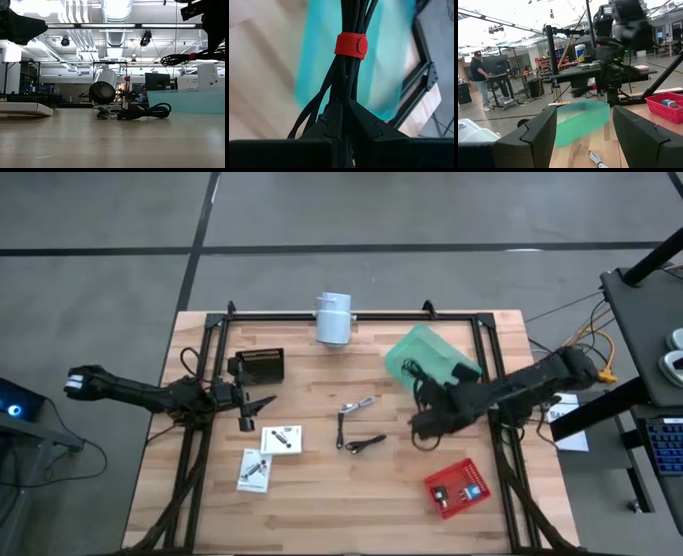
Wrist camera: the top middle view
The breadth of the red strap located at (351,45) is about two centimetres.
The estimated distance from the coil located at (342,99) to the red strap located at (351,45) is four centimetres.
